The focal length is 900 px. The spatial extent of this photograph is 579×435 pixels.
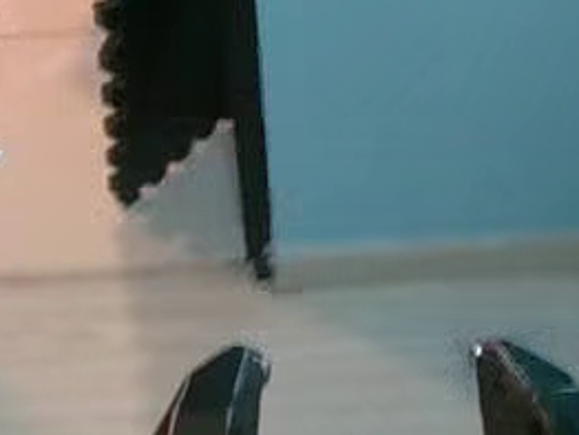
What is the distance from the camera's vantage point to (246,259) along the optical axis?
1114 millimetres

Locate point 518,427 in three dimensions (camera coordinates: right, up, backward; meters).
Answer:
(0.023, -0.021, -0.092)

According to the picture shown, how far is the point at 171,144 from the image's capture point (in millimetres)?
1224

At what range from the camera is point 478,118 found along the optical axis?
0.938 meters

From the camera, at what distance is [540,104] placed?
922 millimetres

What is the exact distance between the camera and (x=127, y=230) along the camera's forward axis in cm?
122.3

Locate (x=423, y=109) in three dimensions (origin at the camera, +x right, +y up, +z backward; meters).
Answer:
(0.136, 0.111, -0.928)

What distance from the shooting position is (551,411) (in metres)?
0.085

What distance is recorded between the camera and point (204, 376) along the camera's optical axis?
0.096 m

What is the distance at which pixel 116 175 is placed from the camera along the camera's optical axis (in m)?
1.210

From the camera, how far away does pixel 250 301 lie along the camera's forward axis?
1126 mm
